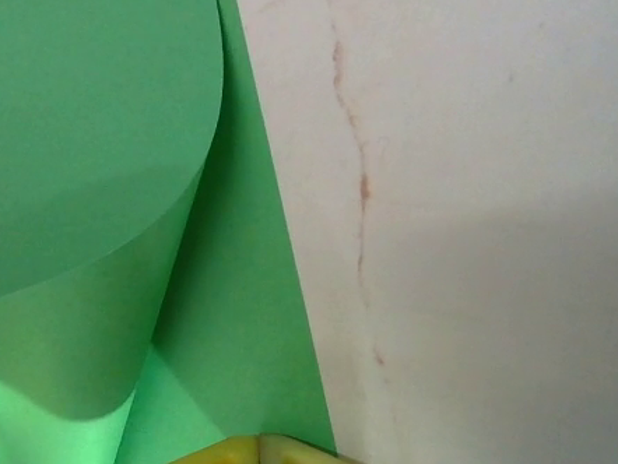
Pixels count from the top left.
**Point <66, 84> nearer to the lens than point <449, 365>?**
No

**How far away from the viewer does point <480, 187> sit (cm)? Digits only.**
6.4

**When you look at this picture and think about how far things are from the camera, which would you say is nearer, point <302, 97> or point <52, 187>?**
point <302, 97>

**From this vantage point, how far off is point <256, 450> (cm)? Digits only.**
8.1

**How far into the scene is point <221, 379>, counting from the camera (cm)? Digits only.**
9.2

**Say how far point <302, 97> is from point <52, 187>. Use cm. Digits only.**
6.0

